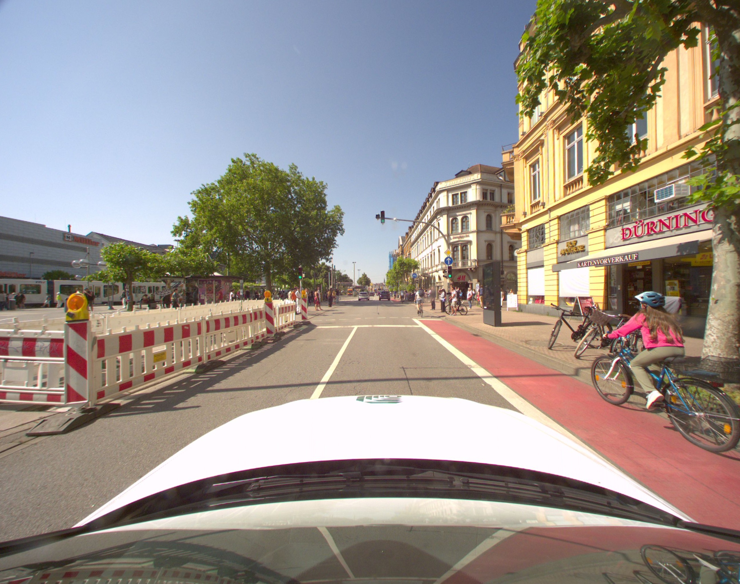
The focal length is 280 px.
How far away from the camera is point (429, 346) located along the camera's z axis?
24.5 feet

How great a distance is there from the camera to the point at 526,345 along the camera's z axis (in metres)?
7.15

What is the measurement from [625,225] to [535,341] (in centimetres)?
668

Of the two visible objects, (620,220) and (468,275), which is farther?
(468,275)

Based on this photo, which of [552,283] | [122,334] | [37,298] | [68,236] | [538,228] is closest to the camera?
[122,334]

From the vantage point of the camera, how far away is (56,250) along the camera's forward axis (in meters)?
57.6

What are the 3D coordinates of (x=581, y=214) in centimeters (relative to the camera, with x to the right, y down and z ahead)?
(972, -352, 1306)

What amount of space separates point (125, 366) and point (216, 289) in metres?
22.8

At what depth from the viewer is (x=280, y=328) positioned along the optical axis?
10400mm

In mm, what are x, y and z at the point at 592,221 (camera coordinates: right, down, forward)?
(9286, -2895, 11843)

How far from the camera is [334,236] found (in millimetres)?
34868

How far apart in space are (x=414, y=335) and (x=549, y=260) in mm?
10246

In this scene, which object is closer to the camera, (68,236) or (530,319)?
(530,319)

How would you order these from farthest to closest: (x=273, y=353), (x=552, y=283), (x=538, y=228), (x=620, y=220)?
(x=538, y=228) > (x=552, y=283) > (x=620, y=220) > (x=273, y=353)

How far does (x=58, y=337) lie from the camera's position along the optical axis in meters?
3.90

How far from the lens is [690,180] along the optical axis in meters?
3.92

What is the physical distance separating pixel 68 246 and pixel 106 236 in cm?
2011

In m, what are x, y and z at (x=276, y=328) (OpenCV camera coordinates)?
(-3.54, 1.34, 9.90)

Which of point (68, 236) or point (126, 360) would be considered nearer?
point (126, 360)

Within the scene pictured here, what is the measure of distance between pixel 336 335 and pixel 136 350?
5.82 m

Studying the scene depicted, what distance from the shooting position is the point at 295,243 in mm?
31643

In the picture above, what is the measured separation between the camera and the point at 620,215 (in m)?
10.7

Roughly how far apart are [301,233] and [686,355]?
37.3 m
